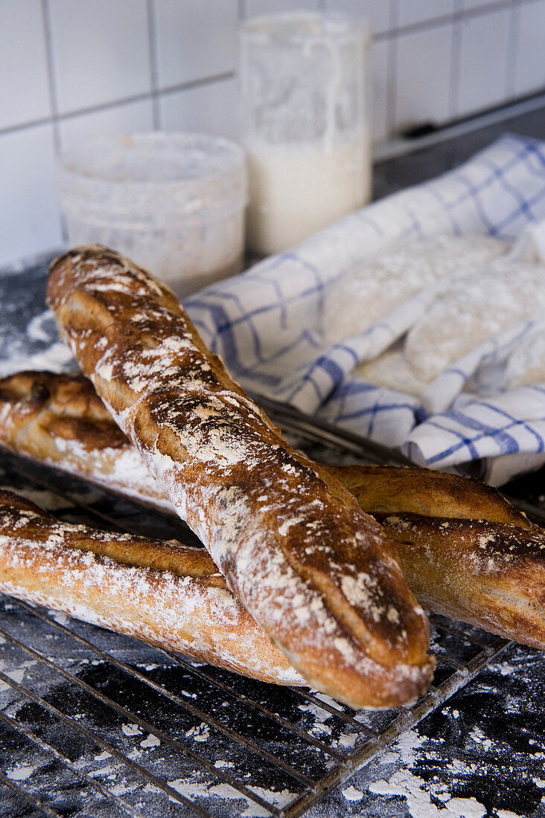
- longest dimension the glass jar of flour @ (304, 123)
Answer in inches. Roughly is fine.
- The length of the glass jar of flour @ (304, 123) is about 8 in.
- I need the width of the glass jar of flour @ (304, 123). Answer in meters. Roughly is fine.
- For the glass jar of flour @ (304, 123), the width is 0.10 m.
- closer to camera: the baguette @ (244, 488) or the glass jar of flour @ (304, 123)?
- Between the glass jar of flour @ (304, 123) and the baguette @ (244, 488), the nearer to the camera turns out to be the baguette.
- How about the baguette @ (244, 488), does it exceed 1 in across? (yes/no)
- Yes
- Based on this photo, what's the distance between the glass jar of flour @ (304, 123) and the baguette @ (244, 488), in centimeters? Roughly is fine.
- Straight-line distance, the glass jar of flour @ (304, 123) to the baguette @ (244, 488): 49 cm.
